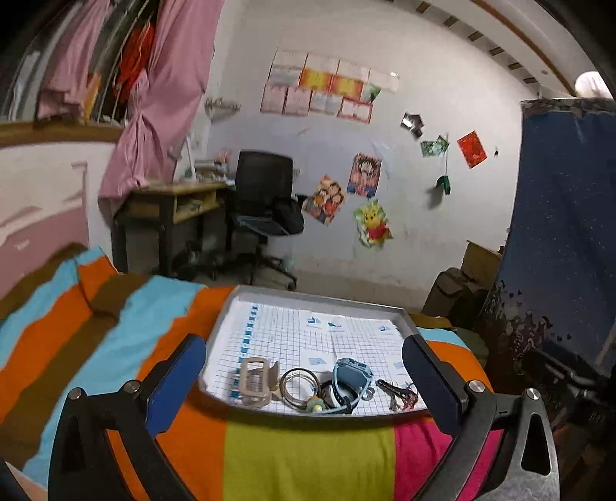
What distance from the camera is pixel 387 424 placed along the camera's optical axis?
25.7 centimetres

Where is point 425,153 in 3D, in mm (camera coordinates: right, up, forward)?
(1126, 1059, 1814)

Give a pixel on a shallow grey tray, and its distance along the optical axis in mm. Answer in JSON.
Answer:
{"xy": [320, 299], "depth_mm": 460}

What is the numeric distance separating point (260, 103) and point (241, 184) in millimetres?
816

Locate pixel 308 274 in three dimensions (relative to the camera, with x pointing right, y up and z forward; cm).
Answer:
(4.3, -5.8, 222.4)

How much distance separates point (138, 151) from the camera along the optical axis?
2.767ft

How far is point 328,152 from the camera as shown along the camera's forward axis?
6.056 feet

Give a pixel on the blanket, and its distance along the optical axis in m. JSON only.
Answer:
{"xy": [308, 459], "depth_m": 0.214}

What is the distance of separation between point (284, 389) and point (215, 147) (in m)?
2.103

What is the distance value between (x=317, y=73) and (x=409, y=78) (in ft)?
2.920

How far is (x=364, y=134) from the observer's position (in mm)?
1780

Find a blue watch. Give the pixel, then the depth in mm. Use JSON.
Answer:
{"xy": [352, 376], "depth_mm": 288}

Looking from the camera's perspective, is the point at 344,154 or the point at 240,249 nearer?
the point at 344,154

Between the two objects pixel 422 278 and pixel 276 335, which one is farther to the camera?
pixel 422 278

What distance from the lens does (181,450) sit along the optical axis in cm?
18.7

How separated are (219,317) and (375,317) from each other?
30.9 cm

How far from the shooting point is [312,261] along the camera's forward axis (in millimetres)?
2190

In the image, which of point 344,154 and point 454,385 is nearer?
point 454,385

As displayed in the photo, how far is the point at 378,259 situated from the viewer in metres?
2.183

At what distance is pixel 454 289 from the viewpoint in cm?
116.2
